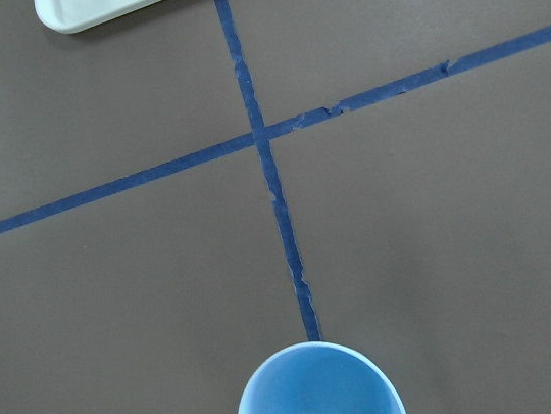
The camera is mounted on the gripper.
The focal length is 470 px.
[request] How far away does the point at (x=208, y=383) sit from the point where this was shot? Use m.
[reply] 0.309 m.
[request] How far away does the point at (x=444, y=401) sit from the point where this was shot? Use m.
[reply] 0.275 m.
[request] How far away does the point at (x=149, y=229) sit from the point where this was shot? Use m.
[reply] 0.337 m.
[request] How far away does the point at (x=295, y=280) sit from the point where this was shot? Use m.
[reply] 0.307 m.
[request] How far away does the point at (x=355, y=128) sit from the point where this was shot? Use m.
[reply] 0.314 m.
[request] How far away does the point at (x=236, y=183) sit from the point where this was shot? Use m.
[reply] 0.327 m.
